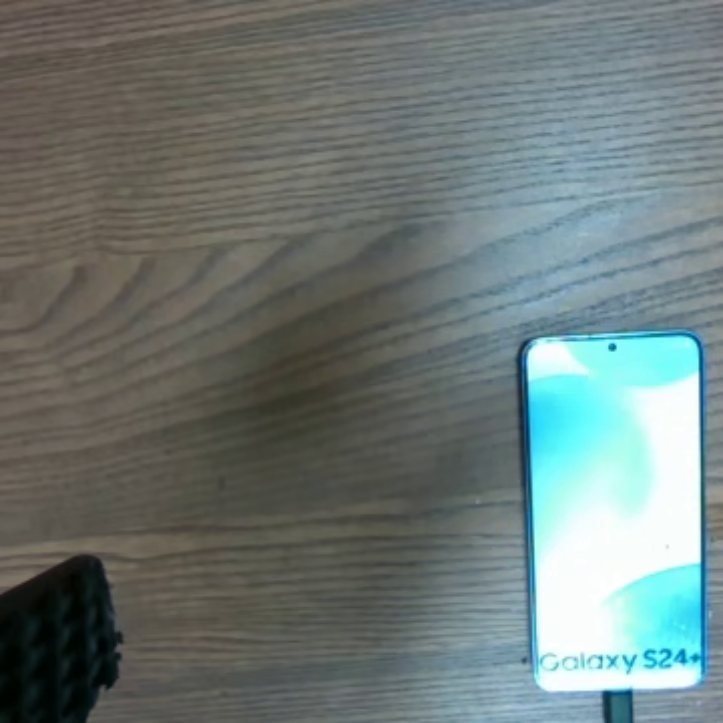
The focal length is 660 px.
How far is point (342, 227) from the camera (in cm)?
27.7
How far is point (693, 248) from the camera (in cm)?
27.3
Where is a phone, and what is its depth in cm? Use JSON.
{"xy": [613, 384], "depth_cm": 27.2}
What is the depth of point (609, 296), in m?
0.28
